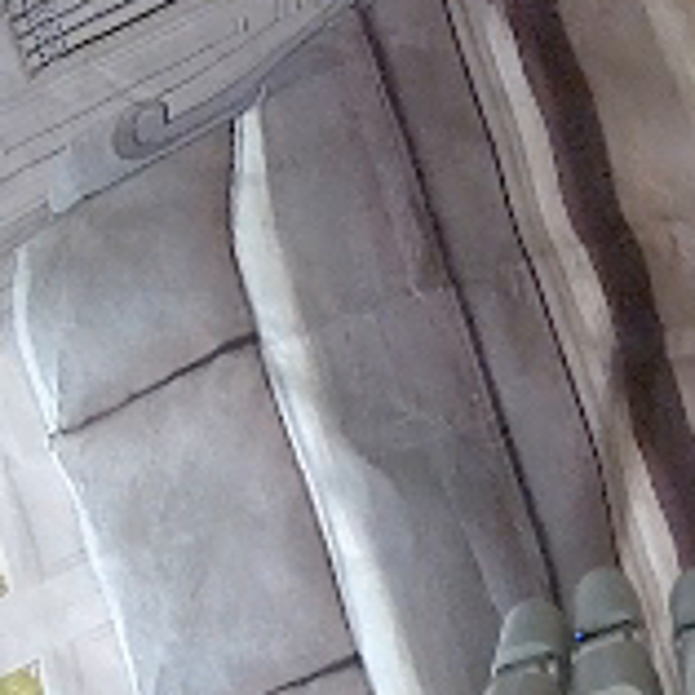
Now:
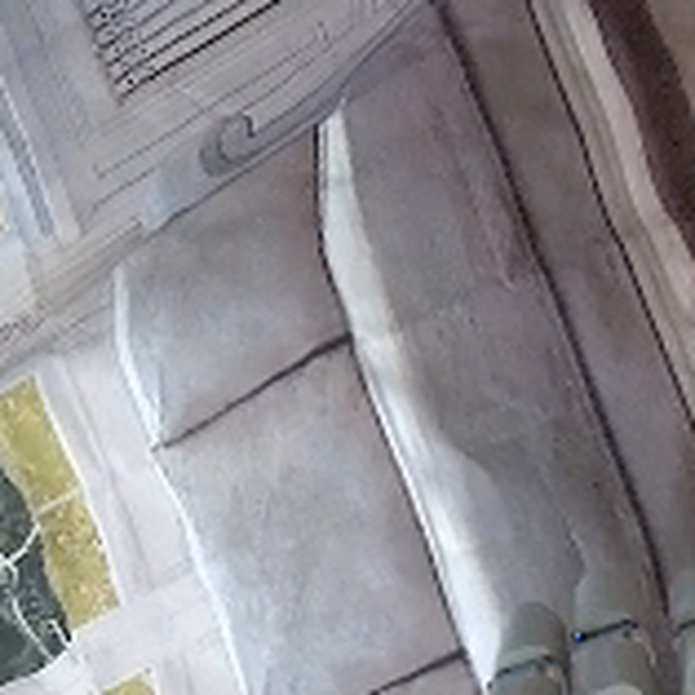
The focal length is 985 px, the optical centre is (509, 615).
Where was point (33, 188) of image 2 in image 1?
out of view
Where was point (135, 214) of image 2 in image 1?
[42, 193]
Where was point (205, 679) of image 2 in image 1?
[96, 672]
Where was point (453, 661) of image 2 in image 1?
[348, 666]
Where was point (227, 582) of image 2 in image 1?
[122, 575]
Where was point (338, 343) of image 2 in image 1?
[244, 341]
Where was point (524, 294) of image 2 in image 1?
[433, 306]
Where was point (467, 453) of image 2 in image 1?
[370, 460]
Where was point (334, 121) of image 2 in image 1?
[250, 117]
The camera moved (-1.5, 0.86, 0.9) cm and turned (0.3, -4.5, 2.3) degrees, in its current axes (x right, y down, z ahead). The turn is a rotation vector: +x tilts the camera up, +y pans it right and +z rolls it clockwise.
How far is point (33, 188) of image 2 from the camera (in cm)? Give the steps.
In image 1: out of view, so can't triangulate
Estimated depth ≈ 75.4 cm
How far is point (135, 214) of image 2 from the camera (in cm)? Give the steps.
In image 1: (42, 193)
Lens distortion: small, but non-square pixels can throw off triangulation
Estimated depth ≈ 73.2 cm
